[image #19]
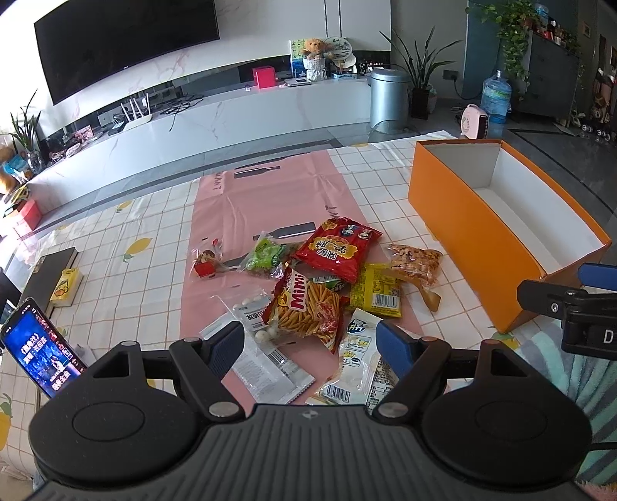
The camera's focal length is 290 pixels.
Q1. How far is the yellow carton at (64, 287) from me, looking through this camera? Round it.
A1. 0.37 m

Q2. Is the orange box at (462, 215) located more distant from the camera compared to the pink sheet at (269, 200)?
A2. No

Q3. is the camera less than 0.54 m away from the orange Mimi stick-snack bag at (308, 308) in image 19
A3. Yes

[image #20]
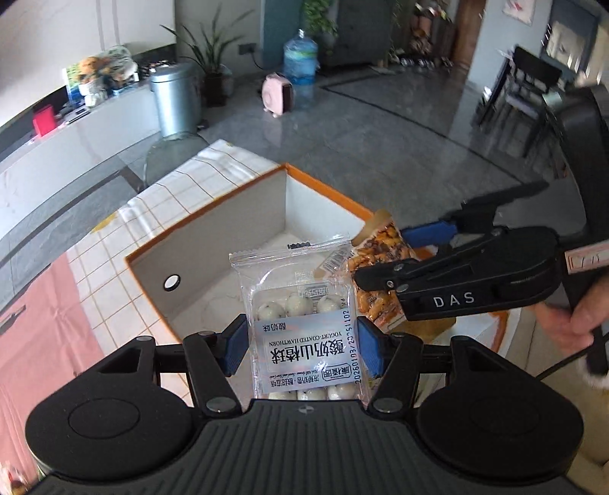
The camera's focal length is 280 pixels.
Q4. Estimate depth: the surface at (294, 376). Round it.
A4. 0.13 m

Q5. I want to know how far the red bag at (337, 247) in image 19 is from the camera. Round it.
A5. 0.38 m

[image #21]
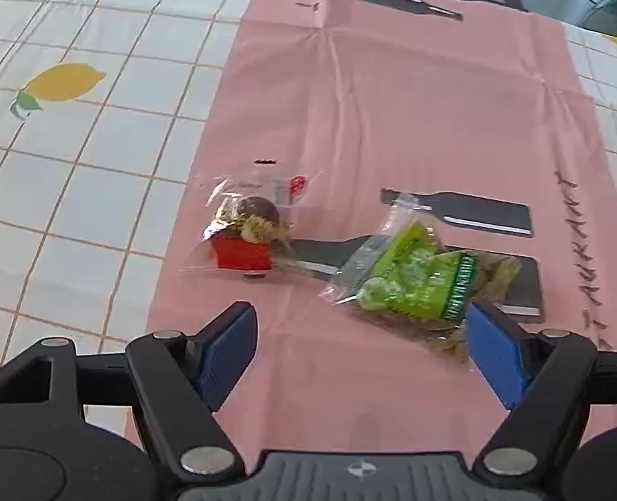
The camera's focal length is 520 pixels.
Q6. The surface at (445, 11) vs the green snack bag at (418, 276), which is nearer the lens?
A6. The green snack bag at (418, 276)

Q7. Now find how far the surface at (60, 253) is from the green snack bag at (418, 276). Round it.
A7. 0.19 m

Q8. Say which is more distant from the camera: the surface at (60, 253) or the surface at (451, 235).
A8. The surface at (451, 235)

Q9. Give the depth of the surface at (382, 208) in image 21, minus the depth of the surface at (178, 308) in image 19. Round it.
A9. -0.07 m

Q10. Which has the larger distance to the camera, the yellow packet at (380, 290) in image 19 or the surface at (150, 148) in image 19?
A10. The surface at (150, 148) in image 19

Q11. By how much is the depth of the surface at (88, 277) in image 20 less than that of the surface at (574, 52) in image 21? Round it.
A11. 0.10 m

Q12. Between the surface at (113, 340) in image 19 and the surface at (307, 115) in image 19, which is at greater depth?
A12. The surface at (307, 115) in image 19

